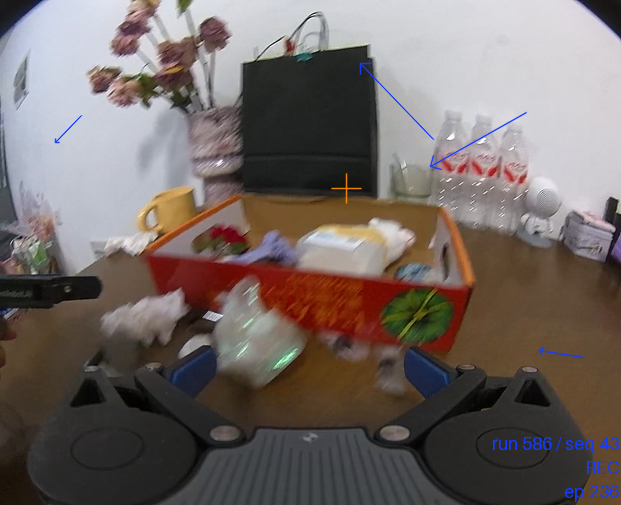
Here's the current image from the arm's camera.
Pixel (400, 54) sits 0.419 m from the camera.
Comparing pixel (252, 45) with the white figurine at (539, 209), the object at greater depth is pixel (252, 45).
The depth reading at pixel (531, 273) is 0.348 m.
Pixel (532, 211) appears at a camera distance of 0.437 m.
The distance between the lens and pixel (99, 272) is 0.416 m.
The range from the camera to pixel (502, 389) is 0.073 m.
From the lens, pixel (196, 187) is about 0.728 m away.
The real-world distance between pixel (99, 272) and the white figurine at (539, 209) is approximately 0.829 m.
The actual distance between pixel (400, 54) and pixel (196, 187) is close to 0.610 m.
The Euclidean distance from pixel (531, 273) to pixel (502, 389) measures 0.391 m.
